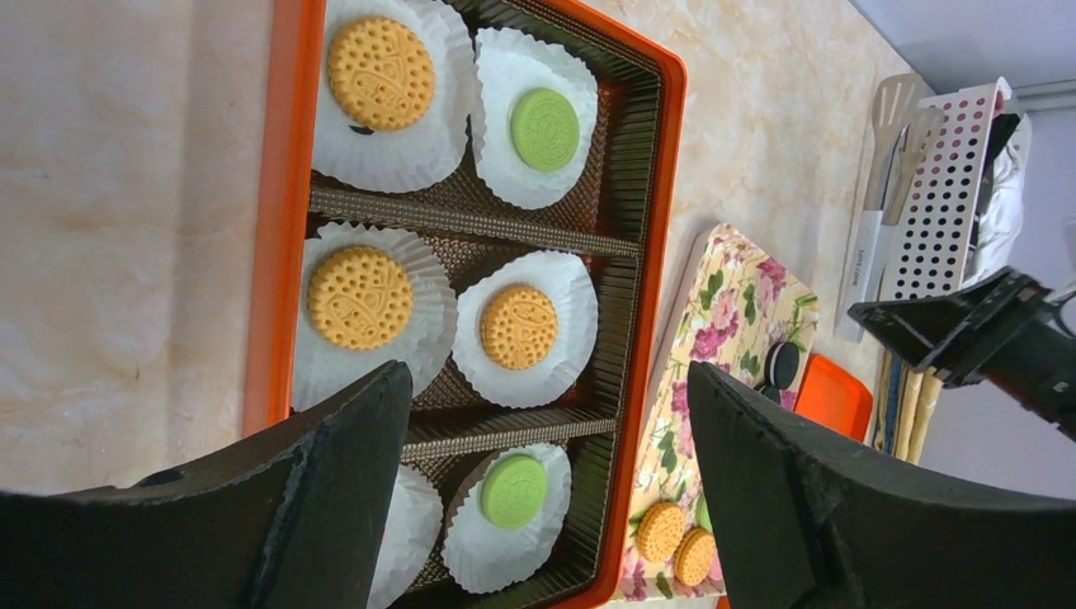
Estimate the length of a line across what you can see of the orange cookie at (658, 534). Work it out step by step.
Real span ≈ 4.7 cm
Edge pixels: (648, 559), (673, 502)
Span in pixels = √((673 − 648)² + (559 − 502)²) = 62 px
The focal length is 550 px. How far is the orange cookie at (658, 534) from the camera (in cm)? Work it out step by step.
Depth = focal length × real span / span in pixels = 550 × 4.7 / 62 = 41.7 cm
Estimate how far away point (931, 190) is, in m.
0.63
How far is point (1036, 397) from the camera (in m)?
0.39
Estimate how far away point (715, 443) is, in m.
0.12
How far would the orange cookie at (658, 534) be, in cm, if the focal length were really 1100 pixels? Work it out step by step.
Depth = focal length × real span / span in pixels = 1100 × 4.7 / 62 = 83.4 cm
